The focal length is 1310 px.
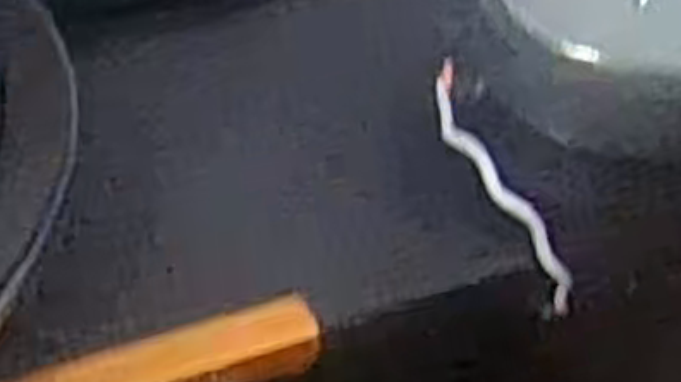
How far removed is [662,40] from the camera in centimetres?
28.2

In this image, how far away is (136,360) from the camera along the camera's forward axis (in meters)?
0.25

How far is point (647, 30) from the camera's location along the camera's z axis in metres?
0.28

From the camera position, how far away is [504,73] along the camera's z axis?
29.0cm

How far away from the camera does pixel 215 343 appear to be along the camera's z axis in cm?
25.3

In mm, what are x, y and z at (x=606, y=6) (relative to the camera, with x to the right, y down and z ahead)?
(59, -41, 288)

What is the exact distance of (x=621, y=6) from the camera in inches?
11.35

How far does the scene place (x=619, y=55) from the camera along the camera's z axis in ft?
0.92

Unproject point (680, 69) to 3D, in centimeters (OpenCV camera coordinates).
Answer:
(7.2, -2.6, 27.8)

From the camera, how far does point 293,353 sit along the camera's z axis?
25.6cm

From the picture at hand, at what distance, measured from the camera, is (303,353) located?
25.7 centimetres

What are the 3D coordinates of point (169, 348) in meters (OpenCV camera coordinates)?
(-0.033, 0.030, 0.252)
